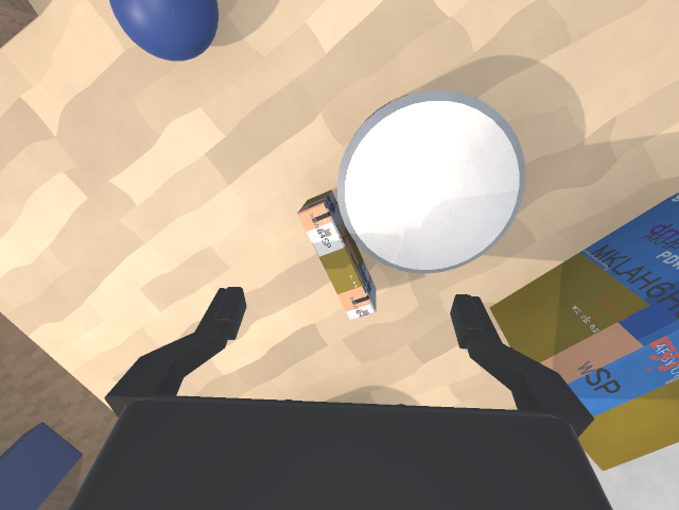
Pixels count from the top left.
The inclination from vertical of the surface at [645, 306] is 0 degrees.
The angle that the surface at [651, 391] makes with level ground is 0 degrees.
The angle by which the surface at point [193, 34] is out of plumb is 24 degrees.
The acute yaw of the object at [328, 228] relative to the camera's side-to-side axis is 66 degrees.
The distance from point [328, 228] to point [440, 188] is 5.7 centimetres.
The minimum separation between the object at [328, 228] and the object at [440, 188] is 0.5 centimetres.
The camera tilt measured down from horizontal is 66 degrees.
